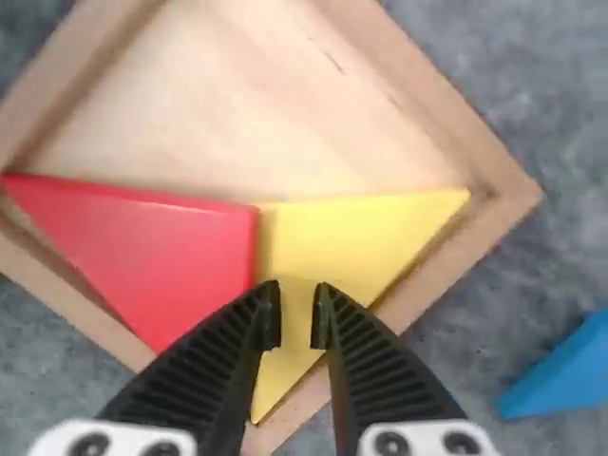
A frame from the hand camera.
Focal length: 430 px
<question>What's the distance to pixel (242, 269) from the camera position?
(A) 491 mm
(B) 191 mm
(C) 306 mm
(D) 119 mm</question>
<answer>(D) 119 mm</answer>
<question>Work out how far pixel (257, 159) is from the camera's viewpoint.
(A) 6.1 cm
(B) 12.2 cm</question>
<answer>(B) 12.2 cm</answer>
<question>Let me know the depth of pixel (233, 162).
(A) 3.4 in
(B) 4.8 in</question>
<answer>(B) 4.8 in</answer>
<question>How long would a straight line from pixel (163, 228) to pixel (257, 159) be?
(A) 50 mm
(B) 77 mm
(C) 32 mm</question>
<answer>(C) 32 mm</answer>
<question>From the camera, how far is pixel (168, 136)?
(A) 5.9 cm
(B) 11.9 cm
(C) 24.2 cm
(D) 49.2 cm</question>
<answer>(B) 11.9 cm</answer>
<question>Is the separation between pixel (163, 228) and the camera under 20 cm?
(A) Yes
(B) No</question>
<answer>(A) Yes</answer>
